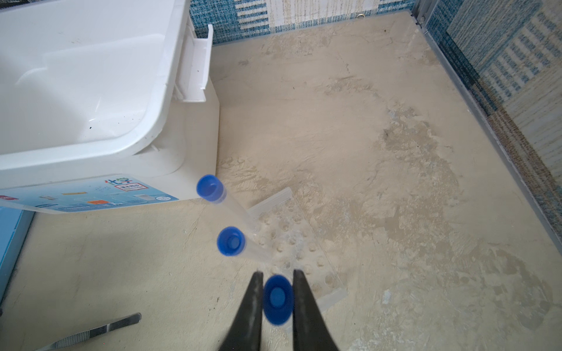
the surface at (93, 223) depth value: 12.3in.
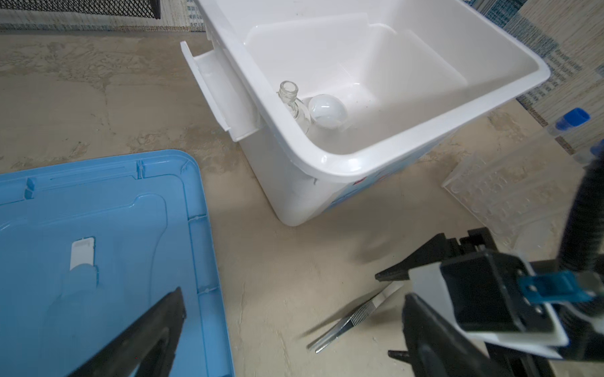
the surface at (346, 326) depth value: 9.9in.
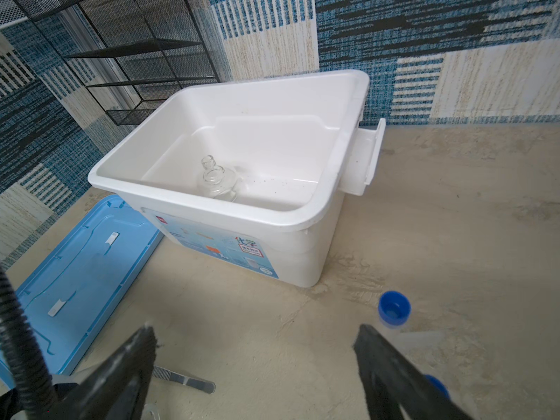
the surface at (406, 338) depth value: 10.7in.
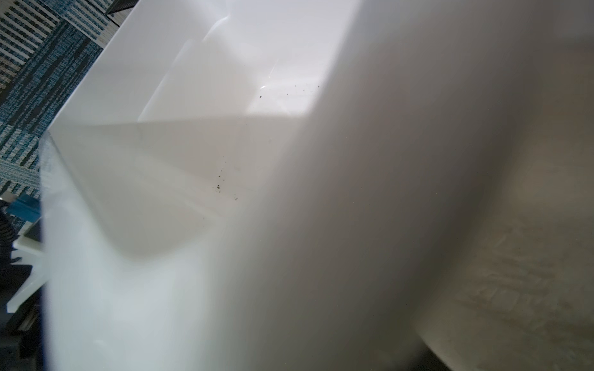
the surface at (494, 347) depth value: 4.9in.
